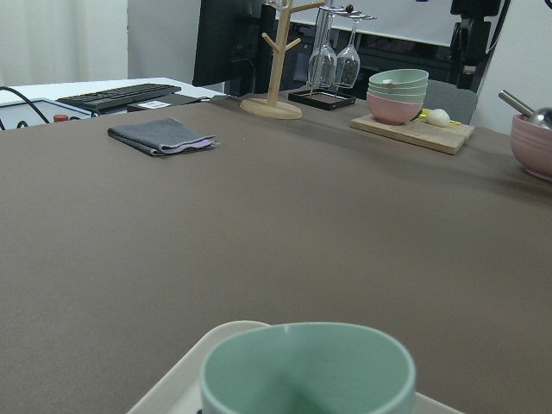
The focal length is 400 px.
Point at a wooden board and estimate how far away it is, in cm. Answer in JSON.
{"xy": [445, 140], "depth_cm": 88.3}
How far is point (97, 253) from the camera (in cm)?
34.0
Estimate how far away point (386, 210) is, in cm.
52.0
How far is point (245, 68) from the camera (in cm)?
117.4
